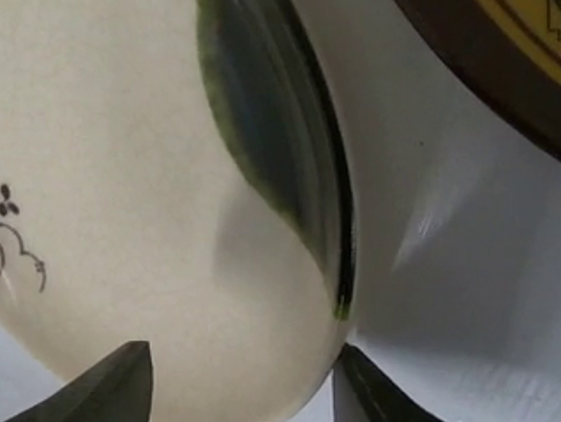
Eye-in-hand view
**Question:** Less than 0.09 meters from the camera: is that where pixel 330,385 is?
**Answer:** no

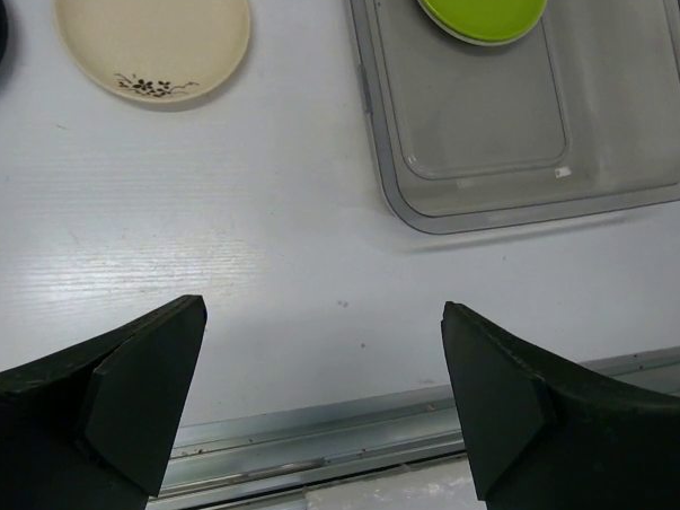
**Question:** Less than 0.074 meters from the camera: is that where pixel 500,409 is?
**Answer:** no

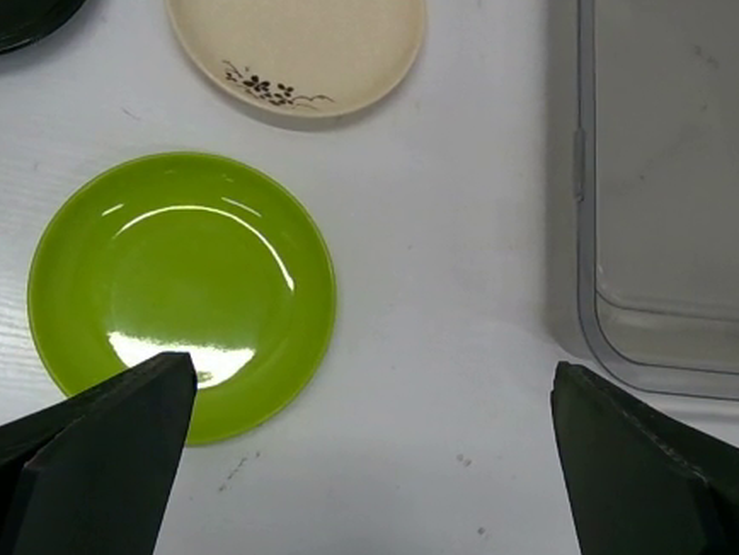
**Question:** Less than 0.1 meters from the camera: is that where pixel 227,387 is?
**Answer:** no

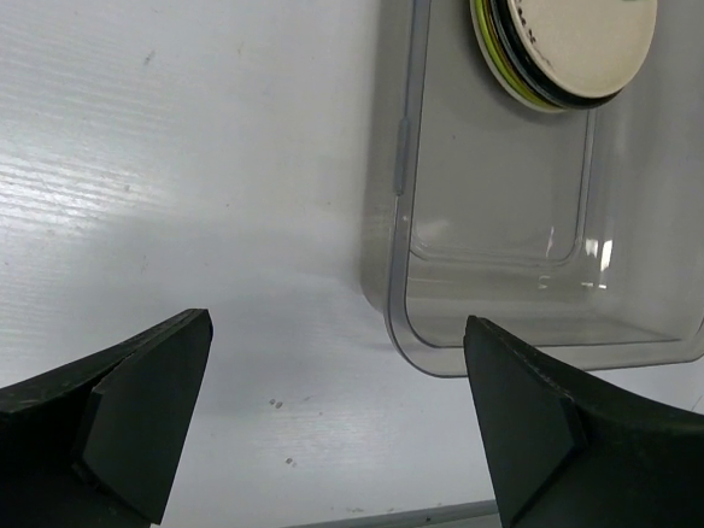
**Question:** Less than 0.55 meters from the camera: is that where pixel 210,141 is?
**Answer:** yes

